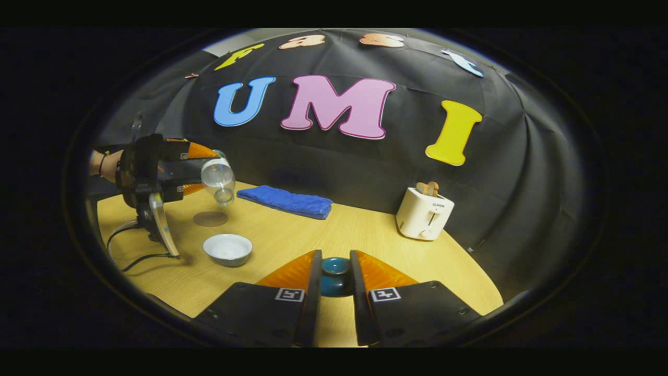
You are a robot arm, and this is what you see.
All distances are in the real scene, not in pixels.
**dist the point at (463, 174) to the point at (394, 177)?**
About 30.3 centimeters.

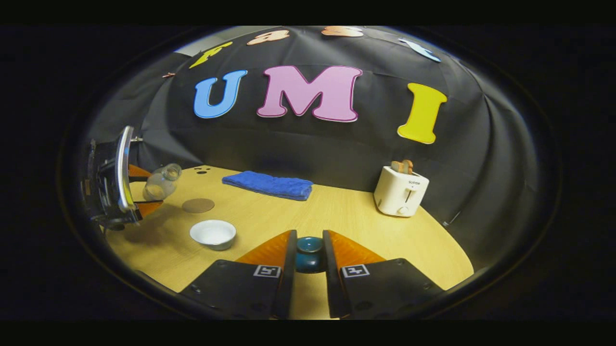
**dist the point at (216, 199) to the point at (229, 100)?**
About 51.9 centimeters.

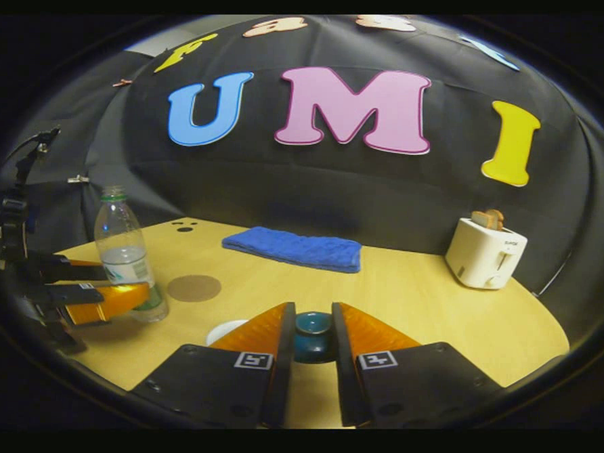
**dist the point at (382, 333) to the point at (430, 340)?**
About 24.2 centimeters.

